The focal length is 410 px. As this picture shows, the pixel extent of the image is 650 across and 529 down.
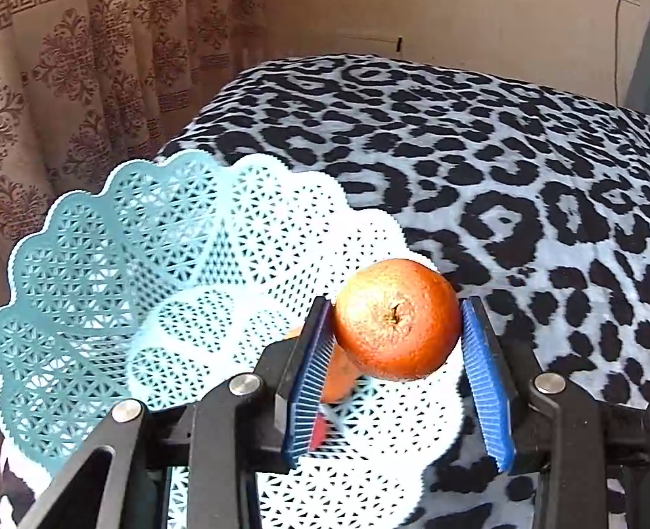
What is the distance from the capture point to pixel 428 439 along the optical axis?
15.6 cm

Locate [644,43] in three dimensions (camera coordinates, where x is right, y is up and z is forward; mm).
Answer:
(1391, 952, 1170)

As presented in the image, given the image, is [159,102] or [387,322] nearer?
[387,322]

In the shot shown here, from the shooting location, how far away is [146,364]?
0.197 metres

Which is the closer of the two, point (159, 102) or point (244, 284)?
point (244, 284)

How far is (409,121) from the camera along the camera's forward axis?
1.275 feet

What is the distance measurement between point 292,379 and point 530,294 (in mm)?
214

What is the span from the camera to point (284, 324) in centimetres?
23.0

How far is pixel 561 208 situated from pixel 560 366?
6.10 inches

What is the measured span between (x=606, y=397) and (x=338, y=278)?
18.0 cm

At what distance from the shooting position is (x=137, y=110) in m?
0.716

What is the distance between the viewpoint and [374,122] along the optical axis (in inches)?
15.03

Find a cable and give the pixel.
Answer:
(618, 50)

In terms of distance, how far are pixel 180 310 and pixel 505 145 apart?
0.330 m

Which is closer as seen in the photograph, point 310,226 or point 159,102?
point 310,226

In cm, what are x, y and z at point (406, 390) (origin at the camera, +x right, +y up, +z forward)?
(3.7, -6.1, 18.6)

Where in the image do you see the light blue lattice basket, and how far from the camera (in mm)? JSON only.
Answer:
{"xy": [90, 262], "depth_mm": 196}

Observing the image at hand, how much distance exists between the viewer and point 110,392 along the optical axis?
0.583 feet

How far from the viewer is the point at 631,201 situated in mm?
309
